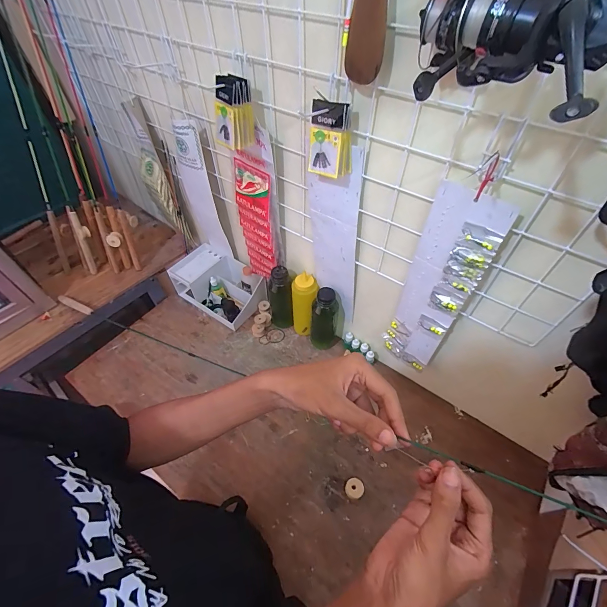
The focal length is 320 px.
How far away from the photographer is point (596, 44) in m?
0.21

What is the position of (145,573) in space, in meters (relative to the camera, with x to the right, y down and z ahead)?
(-0.124, 0.211, 0.253)

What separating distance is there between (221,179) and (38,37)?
0.52 meters

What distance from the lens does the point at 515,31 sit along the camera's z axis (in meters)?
0.22

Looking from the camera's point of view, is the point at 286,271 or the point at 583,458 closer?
the point at 583,458

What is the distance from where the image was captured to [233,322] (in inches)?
33.55

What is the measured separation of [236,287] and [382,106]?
23.21 inches

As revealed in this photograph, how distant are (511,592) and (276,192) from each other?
2.601ft

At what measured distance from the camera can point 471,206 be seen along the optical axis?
1.343ft

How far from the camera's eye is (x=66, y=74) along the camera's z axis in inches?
30.28

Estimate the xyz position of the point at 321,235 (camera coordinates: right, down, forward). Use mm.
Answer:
(35, -132, 628)

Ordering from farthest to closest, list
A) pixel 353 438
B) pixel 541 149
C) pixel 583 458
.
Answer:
pixel 353 438
pixel 583 458
pixel 541 149

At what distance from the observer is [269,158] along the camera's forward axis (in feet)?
1.86

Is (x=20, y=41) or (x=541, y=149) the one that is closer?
(x=541, y=149)

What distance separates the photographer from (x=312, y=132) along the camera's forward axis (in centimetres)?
46.0

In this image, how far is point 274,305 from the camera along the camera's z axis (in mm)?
805

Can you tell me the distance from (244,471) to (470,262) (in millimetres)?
568

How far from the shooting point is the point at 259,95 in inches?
20.59

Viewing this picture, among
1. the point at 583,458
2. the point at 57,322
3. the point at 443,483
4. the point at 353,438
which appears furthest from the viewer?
the point at 57,322

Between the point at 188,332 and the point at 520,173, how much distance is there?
0.78 metres

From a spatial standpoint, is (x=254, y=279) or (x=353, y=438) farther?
(x=254, y=279)

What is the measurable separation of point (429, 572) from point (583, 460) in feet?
0.90

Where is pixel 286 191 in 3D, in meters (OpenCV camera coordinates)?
(-0.032, -0.216, 0.620)
